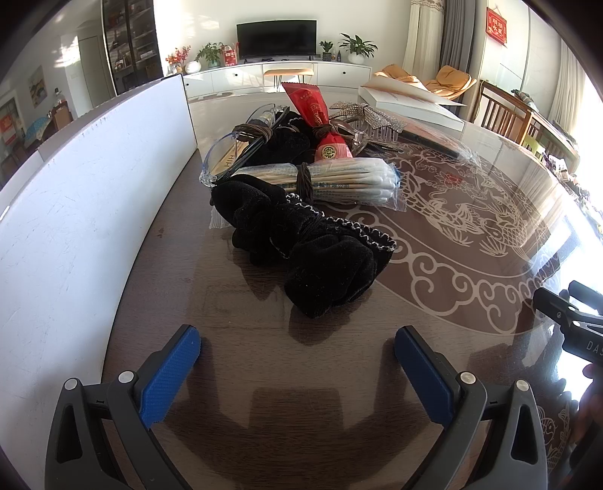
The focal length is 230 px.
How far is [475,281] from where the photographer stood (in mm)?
133

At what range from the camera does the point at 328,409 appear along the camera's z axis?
94mm

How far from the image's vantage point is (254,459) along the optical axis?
0.256ft

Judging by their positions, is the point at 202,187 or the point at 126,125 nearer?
the point at 126,125

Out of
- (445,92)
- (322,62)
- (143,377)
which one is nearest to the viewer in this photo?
(143,377)

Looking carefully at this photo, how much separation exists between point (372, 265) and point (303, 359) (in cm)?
5.7

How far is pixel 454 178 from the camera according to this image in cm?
21.4

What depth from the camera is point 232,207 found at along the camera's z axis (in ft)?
0.417

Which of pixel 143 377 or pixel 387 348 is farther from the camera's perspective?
pixel 387 348

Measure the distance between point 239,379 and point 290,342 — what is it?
0.033 metres

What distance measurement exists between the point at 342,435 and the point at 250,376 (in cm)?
5.4

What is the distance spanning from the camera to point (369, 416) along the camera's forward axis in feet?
0.296

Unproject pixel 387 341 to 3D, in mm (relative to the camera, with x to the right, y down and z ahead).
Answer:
(50, 43, 113)

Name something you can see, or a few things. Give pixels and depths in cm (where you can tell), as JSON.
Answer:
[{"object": "dark glossy table", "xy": [234, 381], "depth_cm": 10.2}, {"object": "white board", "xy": [75, 211]}]

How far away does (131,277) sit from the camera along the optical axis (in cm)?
13.6

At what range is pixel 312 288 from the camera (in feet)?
0.322

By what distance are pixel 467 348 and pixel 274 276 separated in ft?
0.424

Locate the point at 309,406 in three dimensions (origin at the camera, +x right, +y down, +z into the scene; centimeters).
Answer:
(0.7, 6.9, 9.5)
